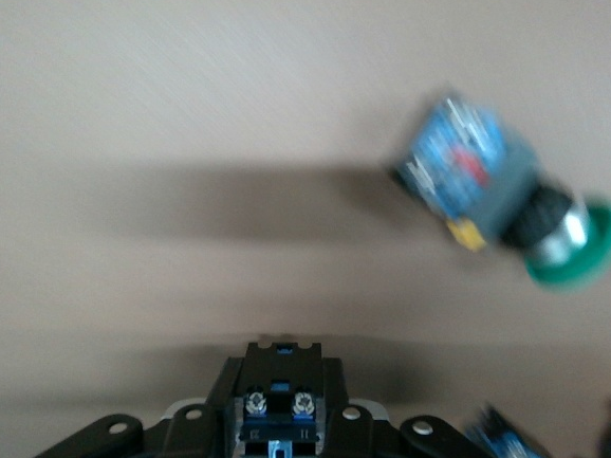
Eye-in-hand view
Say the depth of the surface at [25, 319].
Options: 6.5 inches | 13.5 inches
6.5 inches
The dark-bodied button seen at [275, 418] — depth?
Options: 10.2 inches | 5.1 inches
5.1 inches
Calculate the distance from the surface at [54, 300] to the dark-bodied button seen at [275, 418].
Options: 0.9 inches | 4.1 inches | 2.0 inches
4.1 inches
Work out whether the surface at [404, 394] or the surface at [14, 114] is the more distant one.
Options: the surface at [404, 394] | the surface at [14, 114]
the surface at [404, 394]
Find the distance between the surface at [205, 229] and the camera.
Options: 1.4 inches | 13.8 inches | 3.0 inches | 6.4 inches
6.4 inches
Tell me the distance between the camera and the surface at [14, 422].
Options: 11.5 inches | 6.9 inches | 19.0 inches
6.9 inches
